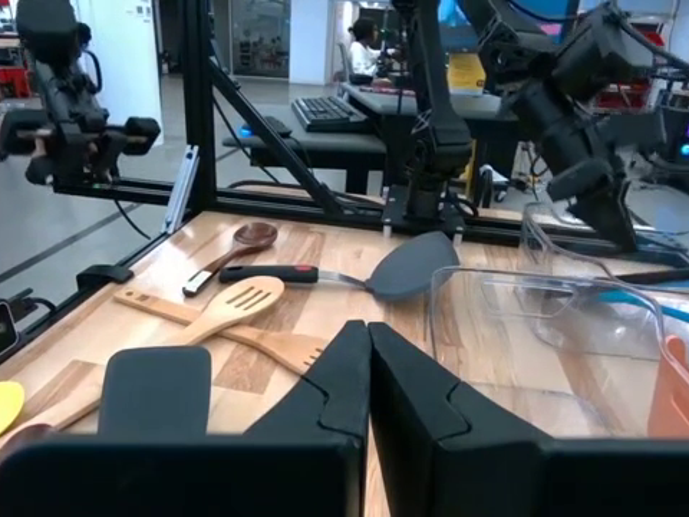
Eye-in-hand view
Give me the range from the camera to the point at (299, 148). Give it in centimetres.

100.0

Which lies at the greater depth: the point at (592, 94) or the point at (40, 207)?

point at (40, 207)

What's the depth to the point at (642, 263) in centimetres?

69.9

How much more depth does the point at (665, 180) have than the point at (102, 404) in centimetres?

419.0

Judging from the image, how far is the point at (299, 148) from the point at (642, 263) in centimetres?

65.7

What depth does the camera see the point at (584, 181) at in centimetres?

44.4

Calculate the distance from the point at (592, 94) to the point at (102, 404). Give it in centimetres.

51.5

